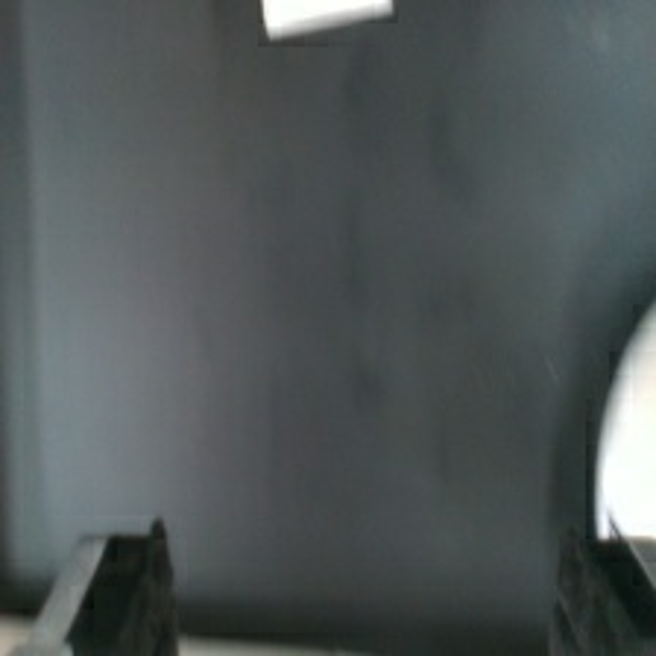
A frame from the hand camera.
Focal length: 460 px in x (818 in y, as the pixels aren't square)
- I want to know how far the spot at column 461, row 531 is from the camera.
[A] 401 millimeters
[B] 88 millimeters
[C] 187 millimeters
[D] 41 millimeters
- C
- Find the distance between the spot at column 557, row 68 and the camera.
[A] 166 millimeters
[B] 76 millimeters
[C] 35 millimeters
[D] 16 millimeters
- A
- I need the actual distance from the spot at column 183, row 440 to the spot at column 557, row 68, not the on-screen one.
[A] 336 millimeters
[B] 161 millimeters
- B
